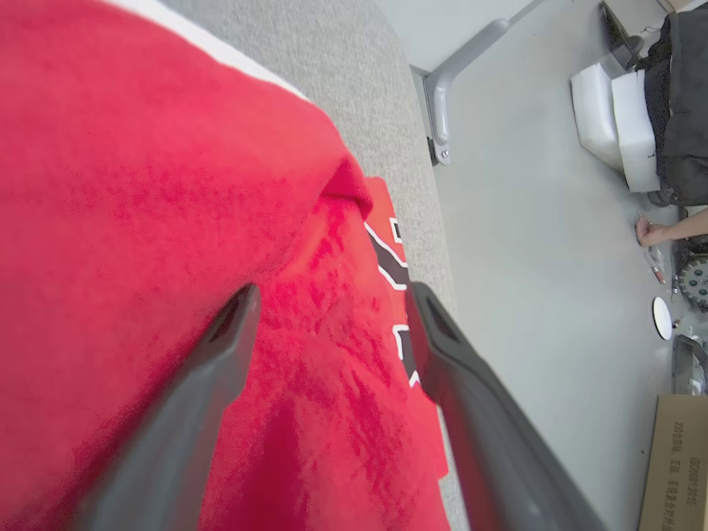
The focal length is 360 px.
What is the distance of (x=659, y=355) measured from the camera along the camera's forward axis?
1.36 m

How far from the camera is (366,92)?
0.23 m

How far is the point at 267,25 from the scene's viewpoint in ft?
0.61

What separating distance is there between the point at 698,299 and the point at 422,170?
2.04 m

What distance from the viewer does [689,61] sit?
1.28m

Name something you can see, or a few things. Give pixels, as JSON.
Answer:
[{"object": "pale floor", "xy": [531, 257]}]

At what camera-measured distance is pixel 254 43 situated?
17.6 cm

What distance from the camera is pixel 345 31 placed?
0.23 metres

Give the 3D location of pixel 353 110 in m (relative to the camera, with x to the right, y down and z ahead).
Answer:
(-0.001, -0.092, 0.214)

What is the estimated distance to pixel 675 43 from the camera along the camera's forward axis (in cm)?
129.9

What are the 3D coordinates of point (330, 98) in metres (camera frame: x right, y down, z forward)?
(-0.014, -0.094, 0.203)

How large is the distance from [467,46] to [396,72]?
0.57 metres

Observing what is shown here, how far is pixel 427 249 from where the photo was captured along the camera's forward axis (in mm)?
232

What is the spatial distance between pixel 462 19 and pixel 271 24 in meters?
0.60

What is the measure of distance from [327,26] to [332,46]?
0.01m
